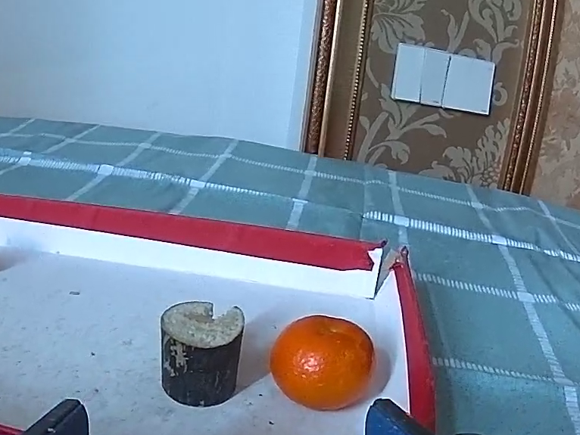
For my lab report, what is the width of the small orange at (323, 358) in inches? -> 1.7 in
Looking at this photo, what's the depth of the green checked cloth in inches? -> 13.0 in
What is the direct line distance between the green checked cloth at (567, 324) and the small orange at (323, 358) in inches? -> 8.4 in
